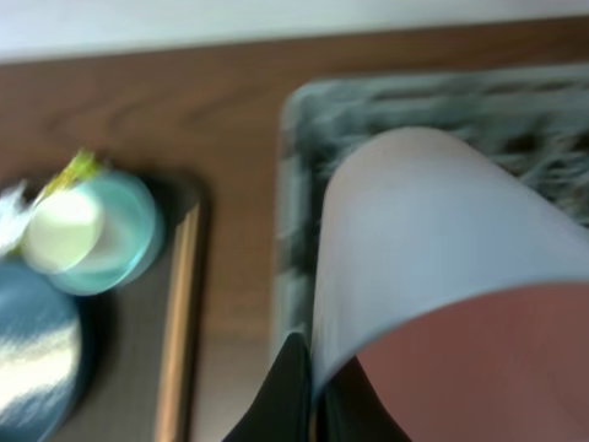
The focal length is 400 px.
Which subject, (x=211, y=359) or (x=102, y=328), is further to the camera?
(x=102, y=328)

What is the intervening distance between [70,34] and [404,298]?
1.882ft

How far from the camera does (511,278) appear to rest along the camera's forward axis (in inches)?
2.47

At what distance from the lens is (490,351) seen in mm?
124

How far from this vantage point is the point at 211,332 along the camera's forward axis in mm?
416

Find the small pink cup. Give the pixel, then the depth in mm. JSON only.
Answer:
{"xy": [473, 270], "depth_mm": 67}

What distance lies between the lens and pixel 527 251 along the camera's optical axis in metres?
0.069

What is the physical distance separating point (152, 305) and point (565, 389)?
1.311 ft

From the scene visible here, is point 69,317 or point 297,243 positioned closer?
point 297,243

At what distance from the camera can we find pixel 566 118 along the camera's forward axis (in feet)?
1.158

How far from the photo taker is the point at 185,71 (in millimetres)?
497

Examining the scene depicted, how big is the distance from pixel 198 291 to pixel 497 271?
1.295 feet

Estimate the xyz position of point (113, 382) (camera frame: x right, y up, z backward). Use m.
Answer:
(-0.190, -0.170, -0.423)

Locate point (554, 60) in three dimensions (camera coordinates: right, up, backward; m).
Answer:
(0.272, 0.168, -0.404)

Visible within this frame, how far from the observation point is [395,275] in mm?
75

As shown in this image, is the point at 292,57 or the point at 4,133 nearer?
the point at 292,57

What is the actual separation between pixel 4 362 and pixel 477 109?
55.9cm

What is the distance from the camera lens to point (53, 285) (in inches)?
16.35
